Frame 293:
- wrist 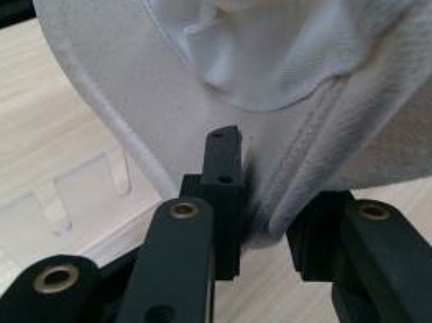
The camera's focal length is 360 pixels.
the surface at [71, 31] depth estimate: 14.8cm
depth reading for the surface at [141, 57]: 15.6cm
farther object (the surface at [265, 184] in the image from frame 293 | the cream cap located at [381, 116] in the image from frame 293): the surface at [265, 184] in the image from frame 293
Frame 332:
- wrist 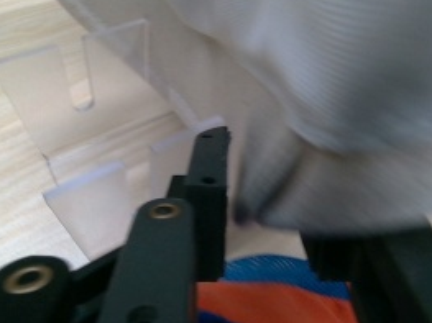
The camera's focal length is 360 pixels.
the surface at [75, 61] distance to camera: 23.1cm
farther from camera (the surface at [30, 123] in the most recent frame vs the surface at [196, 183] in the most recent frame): the surface at [30, 123] in the most recent frame
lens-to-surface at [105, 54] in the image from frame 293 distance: 15.2cm
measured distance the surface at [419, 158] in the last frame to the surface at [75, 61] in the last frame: 22.2cm
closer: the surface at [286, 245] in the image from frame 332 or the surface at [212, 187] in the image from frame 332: the surface at [212, 187] in the image from frame 332
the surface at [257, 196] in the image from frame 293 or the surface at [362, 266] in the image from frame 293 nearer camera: the surface at [362, 266] in the image from frame 293
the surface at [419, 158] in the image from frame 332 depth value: 6.0cm
